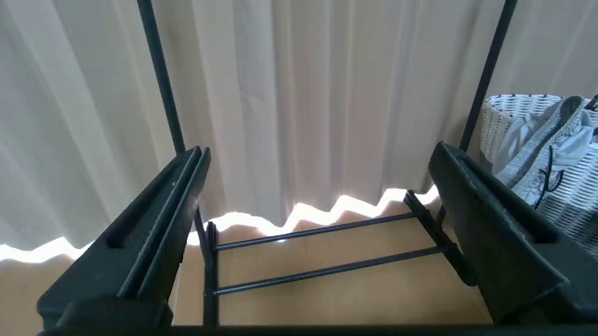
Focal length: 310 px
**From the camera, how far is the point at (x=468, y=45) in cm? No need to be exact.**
86 centimeters or so.

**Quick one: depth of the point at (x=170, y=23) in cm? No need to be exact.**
Maybe 71 centimeters.

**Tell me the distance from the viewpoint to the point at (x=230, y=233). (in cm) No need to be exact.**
Maybe 108 centimeters.

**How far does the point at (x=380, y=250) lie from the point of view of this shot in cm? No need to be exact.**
Its depth is about 100 centimeters.

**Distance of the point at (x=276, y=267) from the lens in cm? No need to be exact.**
Roughly 96 centimeters from the viewpoint.

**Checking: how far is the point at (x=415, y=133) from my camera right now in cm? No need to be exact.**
Looks like 104 centimeters.

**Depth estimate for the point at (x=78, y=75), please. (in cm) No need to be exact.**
It's 71 centimeters away.

